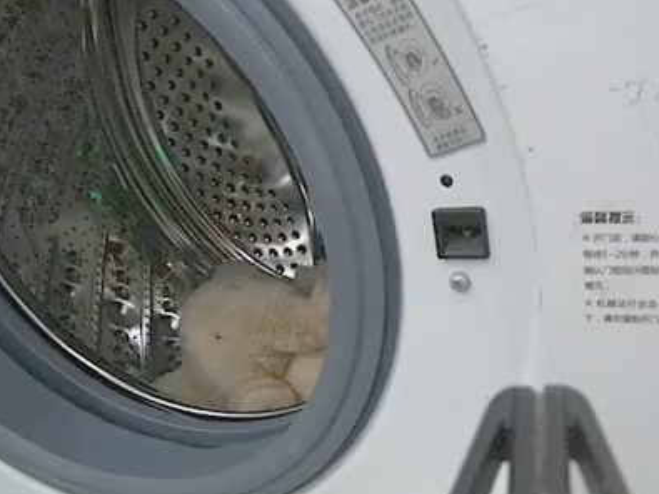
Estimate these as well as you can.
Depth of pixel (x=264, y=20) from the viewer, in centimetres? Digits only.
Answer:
34.5
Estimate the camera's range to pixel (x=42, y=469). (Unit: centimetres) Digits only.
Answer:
51.5
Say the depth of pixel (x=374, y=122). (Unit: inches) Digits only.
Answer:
13.5
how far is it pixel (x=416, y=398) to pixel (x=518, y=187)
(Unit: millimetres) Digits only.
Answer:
117
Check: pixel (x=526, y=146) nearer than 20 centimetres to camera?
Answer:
No.
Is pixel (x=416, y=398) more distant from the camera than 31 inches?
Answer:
No.
